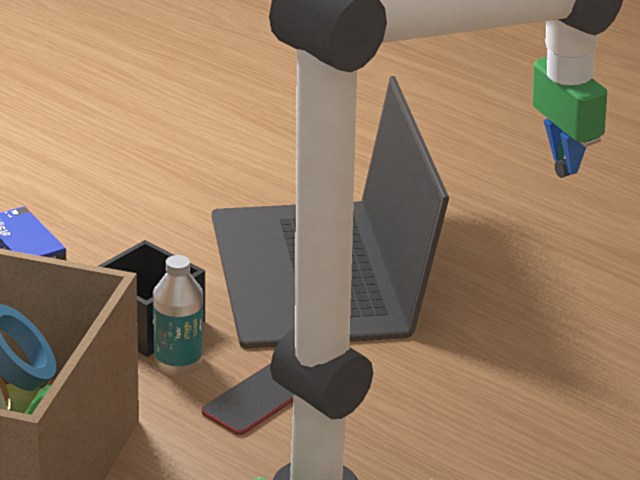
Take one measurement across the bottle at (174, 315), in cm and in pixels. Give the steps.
Actual size ≈ 6.1 cm
Edge pixels: (154, 315), (202, 315)
Size in the image = 202 - 154 = 48 px
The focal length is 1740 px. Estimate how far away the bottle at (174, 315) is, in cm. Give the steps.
Distance from the camera = focal length · actual size / size in the image = 1740 · 6.1 / 48 = 221.1 cm
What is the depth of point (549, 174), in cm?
274.4
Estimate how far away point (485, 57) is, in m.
3.093
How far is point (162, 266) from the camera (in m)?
2.363
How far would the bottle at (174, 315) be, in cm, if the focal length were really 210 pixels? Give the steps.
Distance from the camera = focal length · actual size / size in the image = 210 · 6.1 / 48 = 26.7 cm
